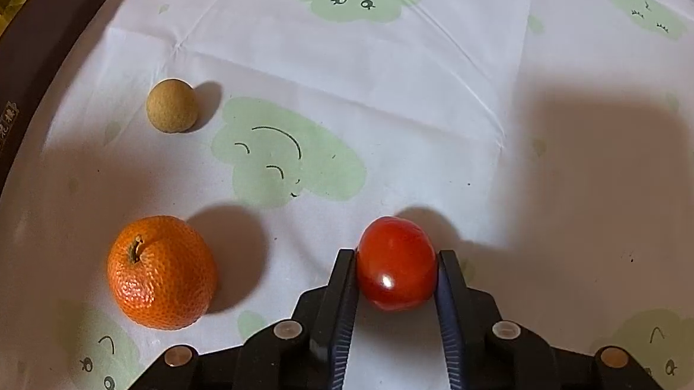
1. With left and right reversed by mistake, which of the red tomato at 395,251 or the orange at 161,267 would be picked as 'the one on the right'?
the orange
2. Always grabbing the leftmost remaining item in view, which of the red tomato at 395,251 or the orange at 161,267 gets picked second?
the red tomato
